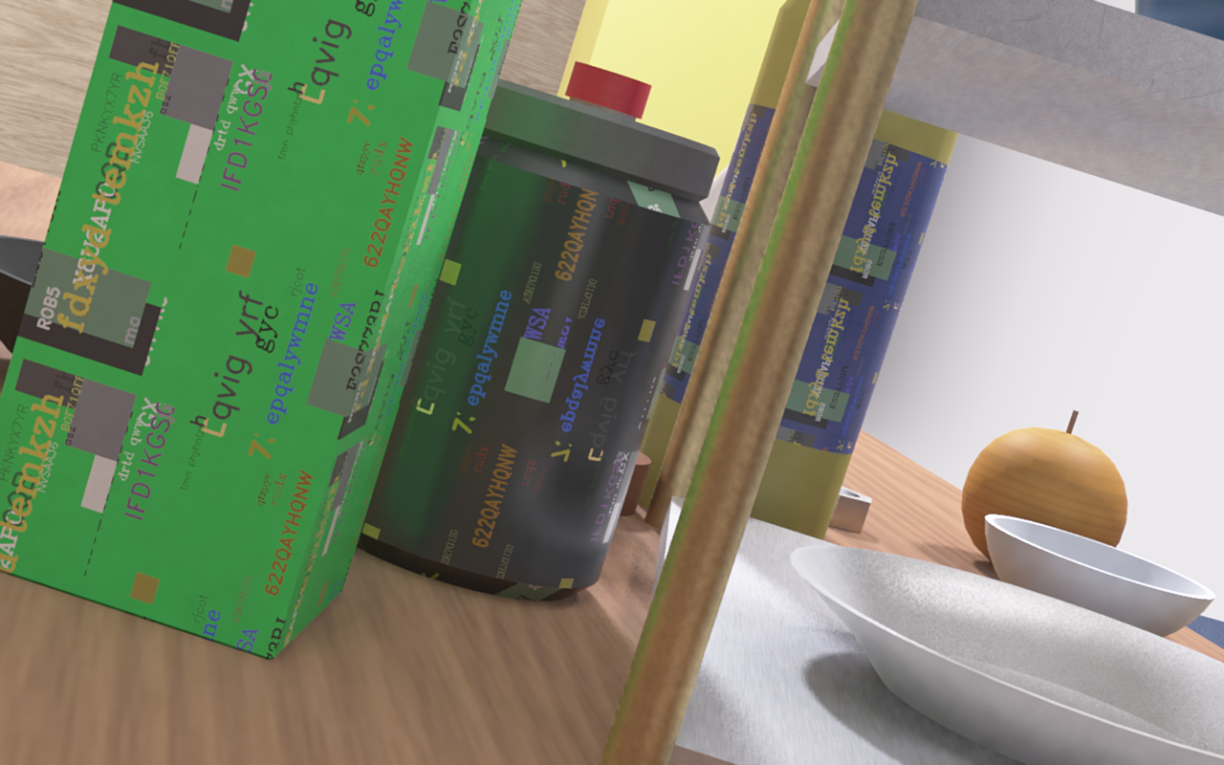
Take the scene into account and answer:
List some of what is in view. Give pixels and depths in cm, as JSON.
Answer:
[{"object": "bowl", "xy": [1090, 581], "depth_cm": 72.7}]

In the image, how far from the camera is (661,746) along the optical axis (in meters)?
0.390

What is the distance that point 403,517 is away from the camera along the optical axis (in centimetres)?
51.7

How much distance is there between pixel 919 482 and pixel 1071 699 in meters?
0.544

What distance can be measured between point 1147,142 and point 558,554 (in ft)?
0.591

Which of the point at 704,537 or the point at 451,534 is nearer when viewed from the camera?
the point at 704,537

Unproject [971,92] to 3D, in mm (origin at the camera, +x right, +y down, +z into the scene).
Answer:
(90, -73, 508)

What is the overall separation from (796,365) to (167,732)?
0.437 ft

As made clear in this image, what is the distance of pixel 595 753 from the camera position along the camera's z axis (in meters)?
0.417

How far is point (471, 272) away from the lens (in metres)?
0.510

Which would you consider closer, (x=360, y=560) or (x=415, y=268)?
(x=415, y=268)

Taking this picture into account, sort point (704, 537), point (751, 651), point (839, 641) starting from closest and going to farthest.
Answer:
1. point (704, 537)
2. point (751, 651)
3. point (839, 641)

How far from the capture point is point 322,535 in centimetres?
42.2

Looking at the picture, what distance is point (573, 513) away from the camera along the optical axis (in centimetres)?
52.5

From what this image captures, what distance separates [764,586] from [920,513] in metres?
0.384

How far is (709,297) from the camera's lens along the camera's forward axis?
0.724 m

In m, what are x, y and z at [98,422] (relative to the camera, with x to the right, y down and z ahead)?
(-0.103, 0.008, 0.407)

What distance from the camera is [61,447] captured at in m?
0.408
